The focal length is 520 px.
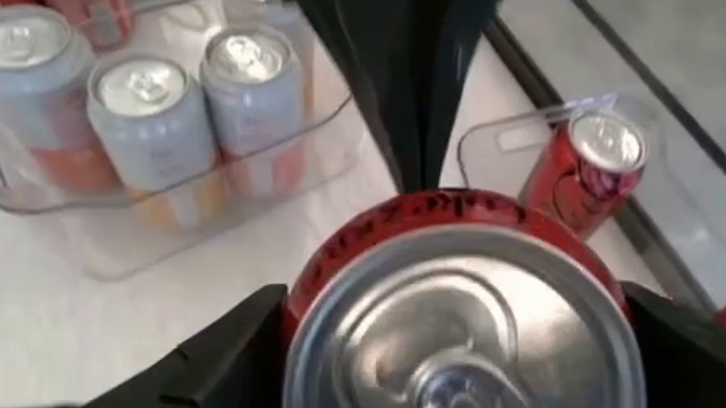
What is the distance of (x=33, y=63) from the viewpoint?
13.13 inches

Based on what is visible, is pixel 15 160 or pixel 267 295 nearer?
pixel 267 295

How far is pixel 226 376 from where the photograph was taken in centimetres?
6.9

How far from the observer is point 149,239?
0.417 m

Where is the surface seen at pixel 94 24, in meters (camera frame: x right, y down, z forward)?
(-0.236, -0.158, 0.489)

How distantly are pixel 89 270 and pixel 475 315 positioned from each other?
386 mm

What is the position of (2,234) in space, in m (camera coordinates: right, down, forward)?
(-0.268, 0.024, 0.413)

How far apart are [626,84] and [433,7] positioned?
1.915 metres

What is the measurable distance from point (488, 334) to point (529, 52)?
1.874 ft

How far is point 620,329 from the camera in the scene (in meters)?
0.080

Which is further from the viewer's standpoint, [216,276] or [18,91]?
[216,276]

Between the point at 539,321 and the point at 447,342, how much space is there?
0.016m

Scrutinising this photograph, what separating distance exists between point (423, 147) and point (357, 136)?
0.335 metres

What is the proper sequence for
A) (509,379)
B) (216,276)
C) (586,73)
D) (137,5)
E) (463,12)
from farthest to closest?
(586,73) → (137,5) → (216,276) → (463,12) → (509,379)

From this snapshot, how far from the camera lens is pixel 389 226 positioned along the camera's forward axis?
0.089 metres

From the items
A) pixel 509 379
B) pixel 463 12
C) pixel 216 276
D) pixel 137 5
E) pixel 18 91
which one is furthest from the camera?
pixel 137 5

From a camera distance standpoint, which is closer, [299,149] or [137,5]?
[299,149]

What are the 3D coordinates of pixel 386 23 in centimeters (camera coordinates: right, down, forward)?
(0.7, -4.8, 14.1)

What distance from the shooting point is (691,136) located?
5.350ft

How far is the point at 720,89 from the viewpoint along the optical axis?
70.00 inches

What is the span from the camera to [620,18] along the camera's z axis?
78.31 inches

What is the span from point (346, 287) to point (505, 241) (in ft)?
0.090

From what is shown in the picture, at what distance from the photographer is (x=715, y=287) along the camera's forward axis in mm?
429
